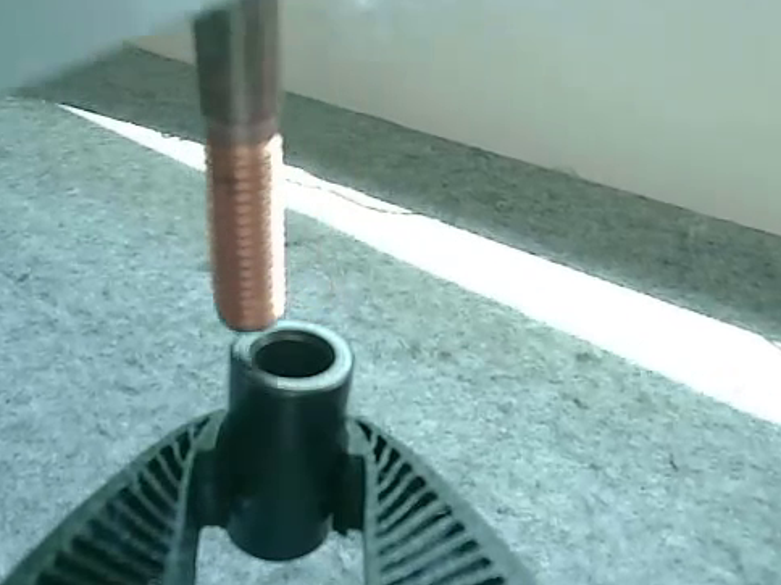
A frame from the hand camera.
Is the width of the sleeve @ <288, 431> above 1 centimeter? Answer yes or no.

Yes.

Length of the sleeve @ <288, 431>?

3.9 centimeters.

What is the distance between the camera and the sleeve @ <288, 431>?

10.8 centimeters.

